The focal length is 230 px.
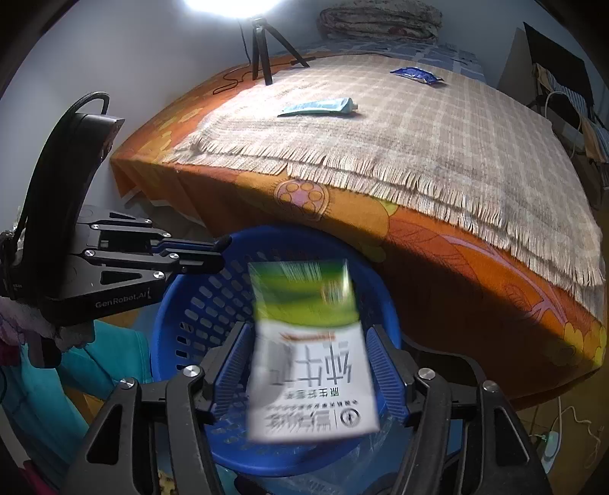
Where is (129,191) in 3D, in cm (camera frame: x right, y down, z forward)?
(-64.1, -26.5, 64.1)

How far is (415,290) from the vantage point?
0.19 metres

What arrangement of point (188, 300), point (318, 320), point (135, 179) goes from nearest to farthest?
point (318, 320) < point (188, 300) < point (135, 179)

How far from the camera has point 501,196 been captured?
0.16m

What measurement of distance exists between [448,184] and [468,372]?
344 mm

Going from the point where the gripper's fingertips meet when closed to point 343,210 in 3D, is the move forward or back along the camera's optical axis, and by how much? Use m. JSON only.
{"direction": "forward", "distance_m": 0.056}

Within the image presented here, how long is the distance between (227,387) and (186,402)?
0.069 ft

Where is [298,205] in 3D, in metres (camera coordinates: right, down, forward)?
(-0.007, -0.051, 0.199)

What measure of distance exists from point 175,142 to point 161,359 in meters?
0.37

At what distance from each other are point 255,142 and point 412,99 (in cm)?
24.5

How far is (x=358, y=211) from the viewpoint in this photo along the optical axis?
183 mm

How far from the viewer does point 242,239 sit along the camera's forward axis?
0.850ft

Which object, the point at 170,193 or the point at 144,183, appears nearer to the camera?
the point at 170,193

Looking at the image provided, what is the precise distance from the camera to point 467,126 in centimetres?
21.8

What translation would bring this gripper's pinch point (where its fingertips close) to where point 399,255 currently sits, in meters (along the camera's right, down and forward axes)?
(0.071, -0.044, 0.043)

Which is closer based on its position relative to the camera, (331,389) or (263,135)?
(331,389)

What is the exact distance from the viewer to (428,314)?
0.21 metres

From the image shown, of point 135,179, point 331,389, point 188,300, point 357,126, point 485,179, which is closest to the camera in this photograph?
point 331,389

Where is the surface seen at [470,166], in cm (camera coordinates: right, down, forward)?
(16.9, -10.2, 18.2)

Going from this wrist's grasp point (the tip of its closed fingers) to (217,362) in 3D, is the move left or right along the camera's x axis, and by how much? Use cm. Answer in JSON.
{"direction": "left", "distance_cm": 3.6}

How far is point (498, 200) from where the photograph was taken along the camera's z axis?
159 millimetres

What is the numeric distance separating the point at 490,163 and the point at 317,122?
8.30 inches

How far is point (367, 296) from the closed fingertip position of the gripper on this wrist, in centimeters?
10.2

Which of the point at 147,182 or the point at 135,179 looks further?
the point at 135,179

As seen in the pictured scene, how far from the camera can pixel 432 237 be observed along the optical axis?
0.527 feet

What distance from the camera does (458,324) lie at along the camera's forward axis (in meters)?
0.19

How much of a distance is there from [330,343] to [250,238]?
0.19m
